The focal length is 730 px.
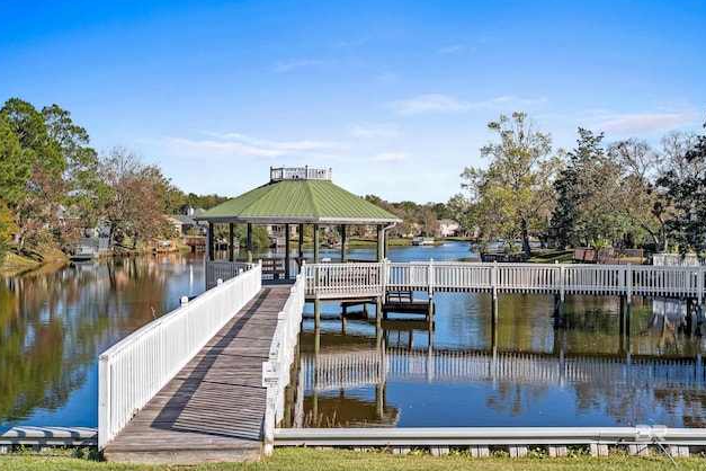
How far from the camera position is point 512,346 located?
20.4 m

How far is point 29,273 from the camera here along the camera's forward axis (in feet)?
141

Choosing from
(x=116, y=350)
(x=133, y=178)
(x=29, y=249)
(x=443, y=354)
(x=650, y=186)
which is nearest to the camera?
(x=116, y=350)

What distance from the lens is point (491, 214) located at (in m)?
44.4

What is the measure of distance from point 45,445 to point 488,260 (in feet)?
123

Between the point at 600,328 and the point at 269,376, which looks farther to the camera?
the point at 600,328

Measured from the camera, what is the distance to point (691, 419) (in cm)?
1235

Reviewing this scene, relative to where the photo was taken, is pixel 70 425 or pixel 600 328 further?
pixel 600 328

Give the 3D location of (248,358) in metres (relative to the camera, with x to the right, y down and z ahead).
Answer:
(-1.61, 1.89, 11.22)

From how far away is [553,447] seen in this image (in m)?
8.33

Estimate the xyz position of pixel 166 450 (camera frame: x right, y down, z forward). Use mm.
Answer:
(-1809, 2076, 7068)

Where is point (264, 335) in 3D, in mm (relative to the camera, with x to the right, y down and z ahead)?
(-1637, 1833, 13436)

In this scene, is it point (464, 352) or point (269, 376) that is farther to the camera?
point (464, 352)

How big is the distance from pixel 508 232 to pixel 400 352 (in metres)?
28.0

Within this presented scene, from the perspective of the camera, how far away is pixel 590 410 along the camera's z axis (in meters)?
12.9

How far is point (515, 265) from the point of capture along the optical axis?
896 inches

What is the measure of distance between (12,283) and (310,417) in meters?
28.9

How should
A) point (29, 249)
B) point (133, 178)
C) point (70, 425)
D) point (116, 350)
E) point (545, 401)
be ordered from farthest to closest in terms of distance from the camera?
point (133, 178), point (29, 249), point (545, 401), point (70, 425), point (116, 350)

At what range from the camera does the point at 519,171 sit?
44.1m

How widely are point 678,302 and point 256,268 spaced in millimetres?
16730

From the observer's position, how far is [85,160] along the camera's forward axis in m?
64.3

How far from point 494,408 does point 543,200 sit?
108ft

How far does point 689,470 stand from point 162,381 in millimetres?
6200
